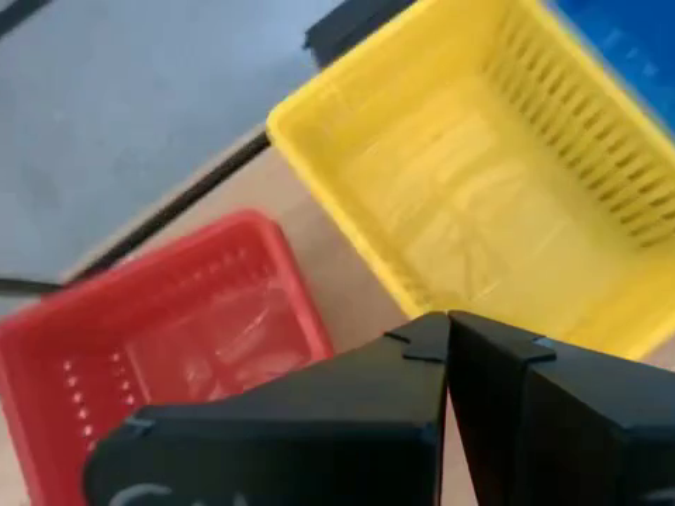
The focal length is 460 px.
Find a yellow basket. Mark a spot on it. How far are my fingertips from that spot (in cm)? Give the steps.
Where the fingertips would meet: pixel (446, 336), depth ~ 11.0 cm
Yellow basket: pixel (518, 201), depth ~ 24.3 cm
Ahead = object depth - fingertip depth = 24.3 - 11.0 = 13.3 cm
Right of the fingertips ~ 5.1 cm
Down from the fingertips ~ -4.8 cm
Straight-line distance = sqrt(ahead**2 + right**2 + down**2) = sqrt(13.3**2 + 5.1**2 + (-4.8)**2) = 15.0 cm
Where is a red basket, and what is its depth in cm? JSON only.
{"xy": [193, 323], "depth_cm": 26.5}
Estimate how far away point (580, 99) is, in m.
0.207
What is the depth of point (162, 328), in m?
0.265
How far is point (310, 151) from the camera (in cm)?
21.9
